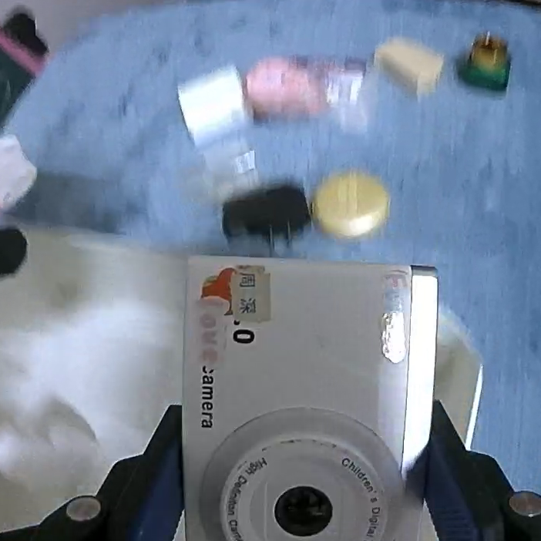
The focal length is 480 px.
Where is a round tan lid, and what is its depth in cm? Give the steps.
Pixel: (352, 203)
Edges: (312, 204), (388, 204)
Size in the image = 388 - 312 = 76 px
Actual size ≈ 5.2 cm
Distance from the camera = focal length * actual size / size in the image = 480 * 5.2 / 76 = 32.8 cm
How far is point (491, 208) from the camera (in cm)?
31.7
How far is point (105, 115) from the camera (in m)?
0.432
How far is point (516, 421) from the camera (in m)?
0.254
